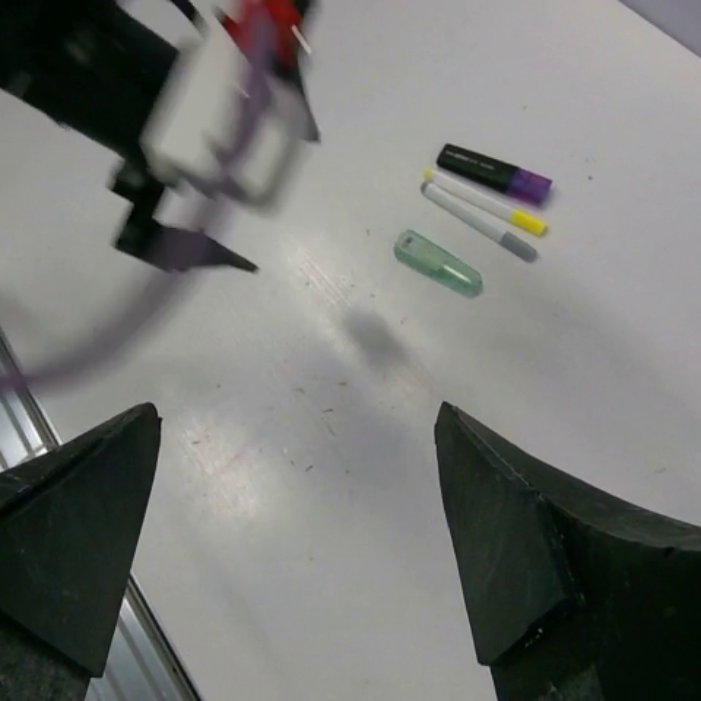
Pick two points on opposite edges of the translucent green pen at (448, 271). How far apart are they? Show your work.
Physical size: about 8.6 cm
Opposite edges: (398, 240), (480, 291)
Size in the image = sqrt((480 - 398)^2 + (291 - 240)^2) = 97 px
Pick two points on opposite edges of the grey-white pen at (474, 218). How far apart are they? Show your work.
Physical size: about 12.2 cm
Opposite edges: (423, 185), (534, 257)
Size in the image = sqrt((534 - 423)^2 + (257 - 185)^2) = 132 px
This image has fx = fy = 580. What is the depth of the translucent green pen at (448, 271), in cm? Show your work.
Depth = focal length * physical size / size in the image = 580 * 8.6 / 97 = 51.4 cm
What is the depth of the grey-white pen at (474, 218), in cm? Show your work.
Depth = focal length * physical size / size in the image = 580 * 12.2 / 132 = 53.6 cm
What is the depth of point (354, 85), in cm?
59.8
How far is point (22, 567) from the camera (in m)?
0.082
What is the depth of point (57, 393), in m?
0.570
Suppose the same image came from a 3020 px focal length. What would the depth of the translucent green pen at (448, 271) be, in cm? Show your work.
Depth = focal length * physical size / size in the image = 3020 * 8.6 / 97 = 267.8 cm
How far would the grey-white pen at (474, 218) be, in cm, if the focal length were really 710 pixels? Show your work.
Depth = focal length * physical size / size in the image = 710 * 12.2 / 132 = 65.6 cm
